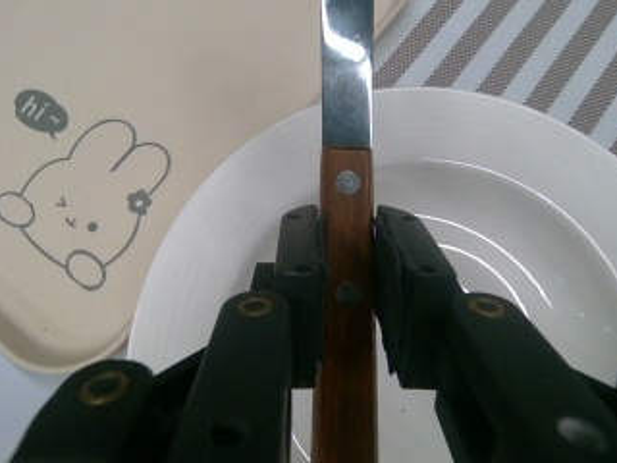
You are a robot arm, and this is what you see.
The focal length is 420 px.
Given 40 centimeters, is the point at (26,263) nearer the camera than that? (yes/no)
yes
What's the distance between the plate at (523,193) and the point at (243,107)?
The 3D distance between the plate at (523,193) and the point at (243,107) comes to 13.2 centimeters.
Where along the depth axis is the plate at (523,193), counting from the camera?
The scene depth at the plate at (523,193) is 16.7 centimeters.
